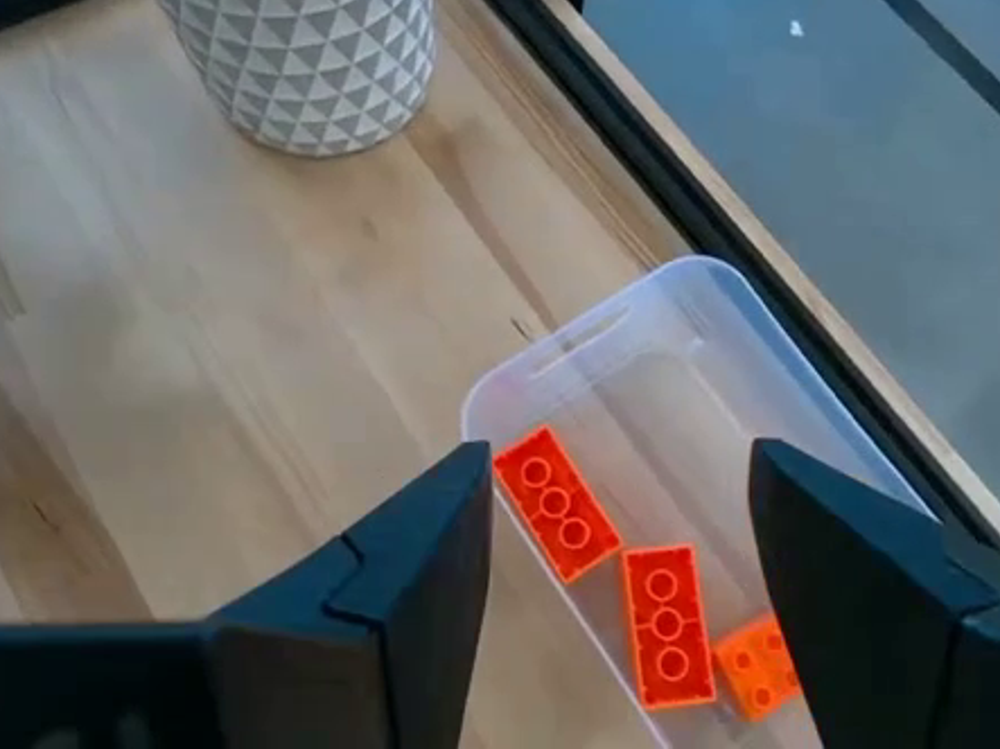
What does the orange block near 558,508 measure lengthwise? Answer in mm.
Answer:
Around 65 mm, longest side.
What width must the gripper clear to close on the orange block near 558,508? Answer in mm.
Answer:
32 mm, roughly.
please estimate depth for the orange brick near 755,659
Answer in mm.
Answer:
320 mm, roughly.
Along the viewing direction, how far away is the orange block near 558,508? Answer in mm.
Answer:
Depth: 339 mm.
